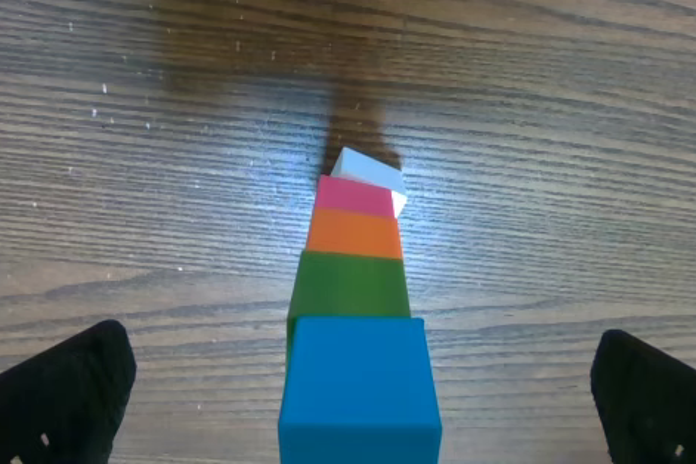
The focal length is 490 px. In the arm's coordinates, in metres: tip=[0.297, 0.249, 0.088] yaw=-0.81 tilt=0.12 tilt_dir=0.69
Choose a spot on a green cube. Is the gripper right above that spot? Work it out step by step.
Green cube: pixel (350, 285)
Going straight down, the gripper lands at: (361, 324)
Offset right in the picture ≈ -0.002 m
Offset up in the picture ≈ 0.006 m
Picture right, in the arm's axes = (cos(yaw), sin(yaw)) = (cos(-0.81), sin(-0.81)) = (0.689, -0.724)
Picture up, in the arm's axes = (-sin(yaw), cos(yaw)) = (0.724, 0.689)
Move = offset right × picture right + offset up × picture up = -0.002 × (0.689, -0.724) + 0.006 × (0.724, 0.689) = (0.003, 0.006) m
Target = tip + move = (0.297, 0.249) + (0.003, 0.006) = (0.300, 0.255) m
Distance to move = √(0.003² + 0.006²) = 0.007 m
Lined up (within 0.02 m)? 0.007 < 0.02, so yes
